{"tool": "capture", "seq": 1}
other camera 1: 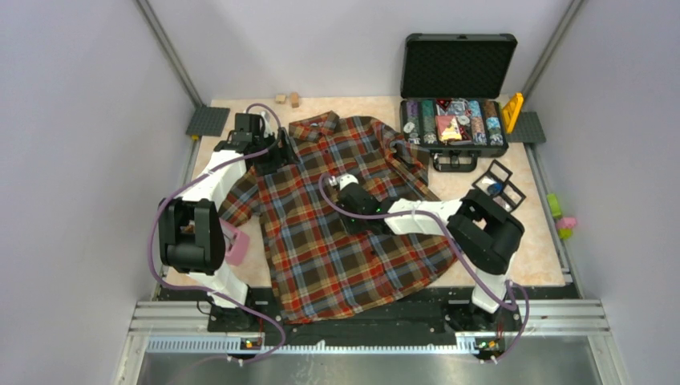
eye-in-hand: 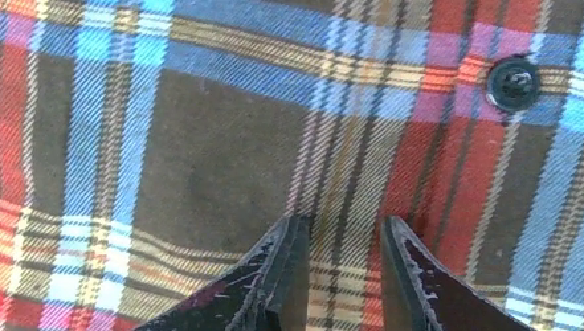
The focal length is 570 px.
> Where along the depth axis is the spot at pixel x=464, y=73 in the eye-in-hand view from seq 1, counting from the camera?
12.9 cm.
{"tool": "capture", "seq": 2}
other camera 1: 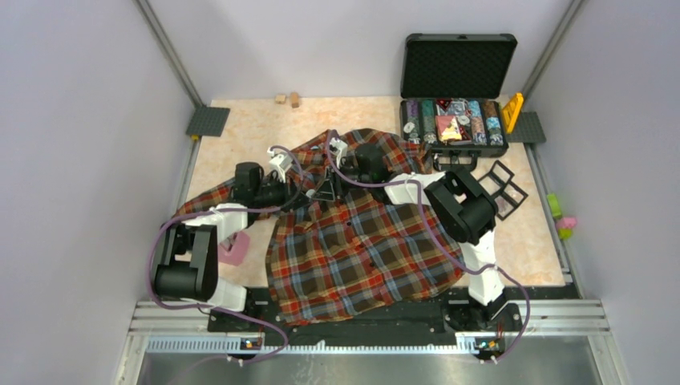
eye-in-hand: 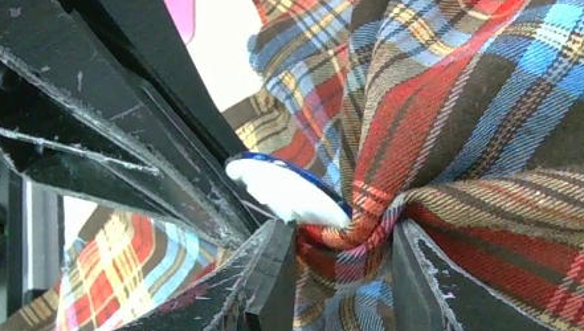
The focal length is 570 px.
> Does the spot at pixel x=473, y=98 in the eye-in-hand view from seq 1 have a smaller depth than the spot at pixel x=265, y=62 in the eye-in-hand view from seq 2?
Yes.
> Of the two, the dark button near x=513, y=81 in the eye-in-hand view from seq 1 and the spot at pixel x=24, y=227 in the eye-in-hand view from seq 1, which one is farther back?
The spot at pixel x=24, y=227 in the eye-in-hand view from seq 1.
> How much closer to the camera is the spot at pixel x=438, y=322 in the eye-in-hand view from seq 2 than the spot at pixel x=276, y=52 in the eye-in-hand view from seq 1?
5.6 cm.
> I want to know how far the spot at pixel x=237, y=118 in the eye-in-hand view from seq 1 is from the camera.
14.3 cm.
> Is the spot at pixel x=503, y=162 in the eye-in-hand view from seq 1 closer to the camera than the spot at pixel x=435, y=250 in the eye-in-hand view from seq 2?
No.
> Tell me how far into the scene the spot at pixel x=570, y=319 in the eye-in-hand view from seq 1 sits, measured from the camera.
14.1 cm.
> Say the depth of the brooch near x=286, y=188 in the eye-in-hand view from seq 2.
14.3 cm.
